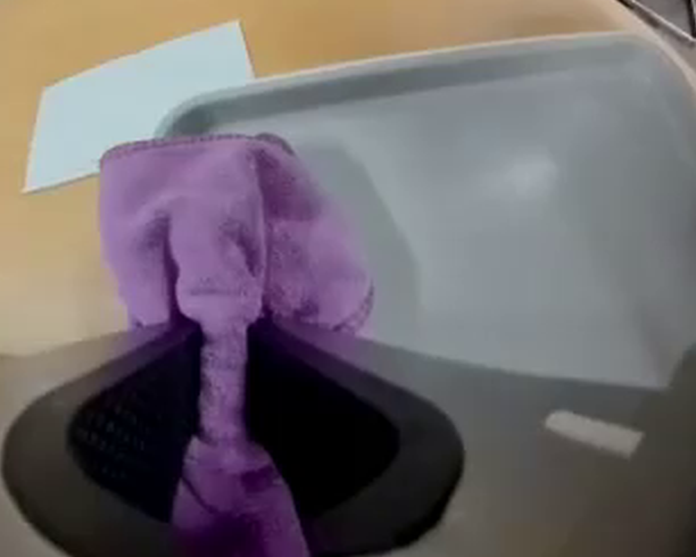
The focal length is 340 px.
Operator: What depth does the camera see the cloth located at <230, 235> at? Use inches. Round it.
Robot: I'd say 4in.
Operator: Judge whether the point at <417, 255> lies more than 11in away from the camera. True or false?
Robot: false
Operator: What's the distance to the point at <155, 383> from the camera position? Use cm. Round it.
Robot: 8cm, roughly.
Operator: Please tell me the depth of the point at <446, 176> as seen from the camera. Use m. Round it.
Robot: Approximately 0.14m.
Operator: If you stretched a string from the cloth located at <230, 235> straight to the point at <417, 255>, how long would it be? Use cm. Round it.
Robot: Best guess: 7cm.
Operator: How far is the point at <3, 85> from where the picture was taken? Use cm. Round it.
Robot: Estimated at 15cm.
